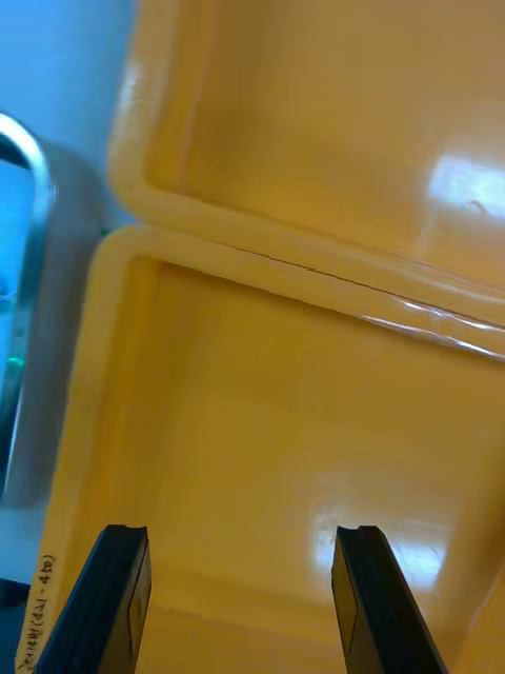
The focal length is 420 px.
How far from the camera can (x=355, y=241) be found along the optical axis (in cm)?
25.6

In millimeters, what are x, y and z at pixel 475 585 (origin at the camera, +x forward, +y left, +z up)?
(317, -179, -192)

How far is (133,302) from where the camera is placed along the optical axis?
22.9 centimetres

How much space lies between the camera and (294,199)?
25.0 centimetres

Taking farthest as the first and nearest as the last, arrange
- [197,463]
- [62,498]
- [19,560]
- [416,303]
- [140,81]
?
[19,560] > [197,463] > [62,498] > [416,303] > [140,81]

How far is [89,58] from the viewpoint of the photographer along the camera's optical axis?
233 millimetres

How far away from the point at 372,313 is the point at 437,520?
0.634 ft

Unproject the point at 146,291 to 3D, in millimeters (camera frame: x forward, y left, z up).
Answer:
(252, 59, 28)

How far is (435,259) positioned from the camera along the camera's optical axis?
10.19 inches

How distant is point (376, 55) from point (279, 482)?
0.28m

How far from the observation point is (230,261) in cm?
19.6

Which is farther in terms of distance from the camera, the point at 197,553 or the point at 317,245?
the point at 197,553

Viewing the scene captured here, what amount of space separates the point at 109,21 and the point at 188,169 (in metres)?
0.09

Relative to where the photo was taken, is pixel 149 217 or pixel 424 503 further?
pixel 424 503

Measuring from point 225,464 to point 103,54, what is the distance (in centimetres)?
26.6

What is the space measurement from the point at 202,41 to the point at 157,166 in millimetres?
87

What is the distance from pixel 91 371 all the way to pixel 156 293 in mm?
74

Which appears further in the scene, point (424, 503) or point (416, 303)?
point (424, 503)

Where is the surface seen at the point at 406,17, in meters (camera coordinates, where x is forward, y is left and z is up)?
(0.226, -0.090, 0.176)

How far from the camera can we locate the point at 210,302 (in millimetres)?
265

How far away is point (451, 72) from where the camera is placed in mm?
233

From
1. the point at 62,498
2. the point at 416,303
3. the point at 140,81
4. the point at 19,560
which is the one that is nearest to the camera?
the point at 140,81

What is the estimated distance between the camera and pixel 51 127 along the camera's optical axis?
0.793 ft
